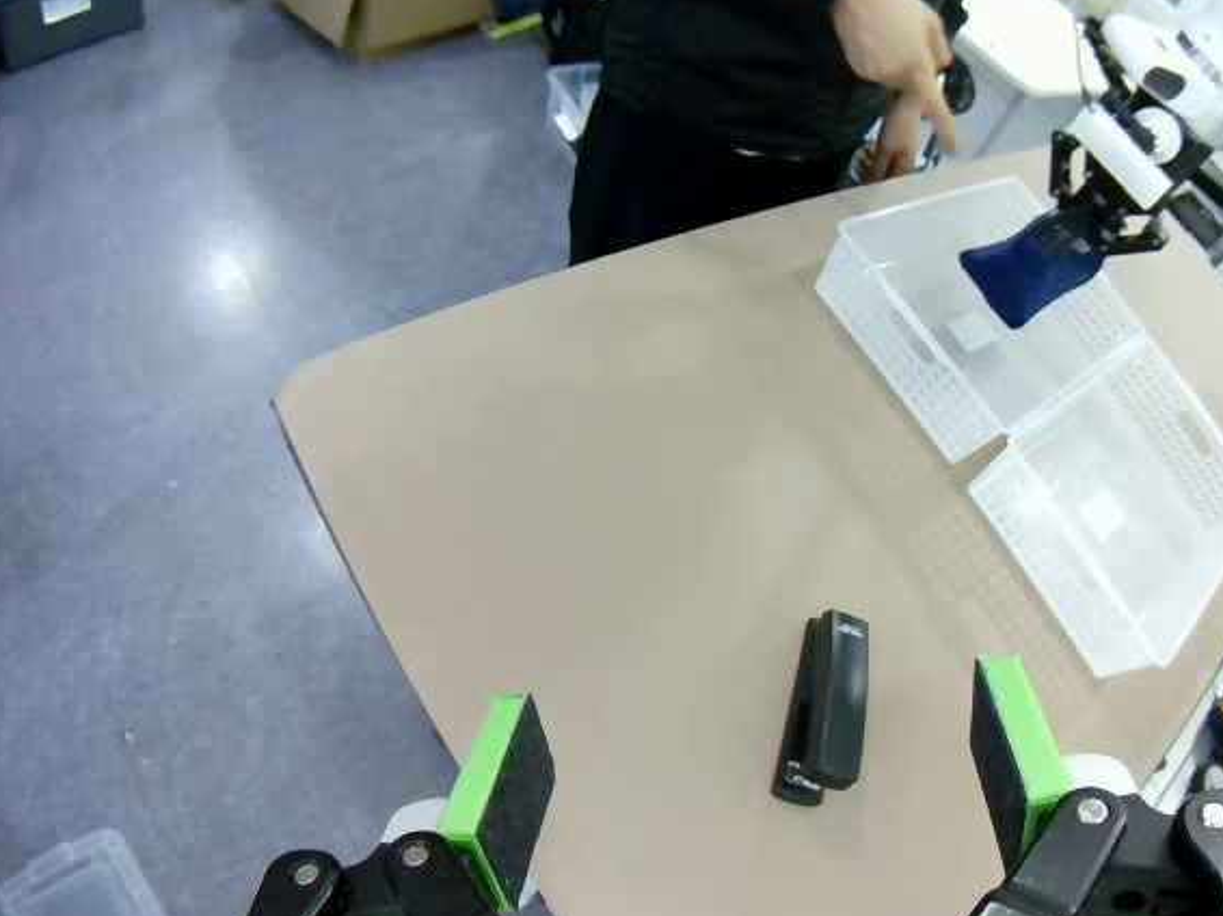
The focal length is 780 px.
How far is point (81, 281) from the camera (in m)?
1.35
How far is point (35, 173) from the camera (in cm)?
143.1
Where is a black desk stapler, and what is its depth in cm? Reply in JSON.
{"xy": [824, 731], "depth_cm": 42.3}
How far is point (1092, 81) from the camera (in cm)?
115.5
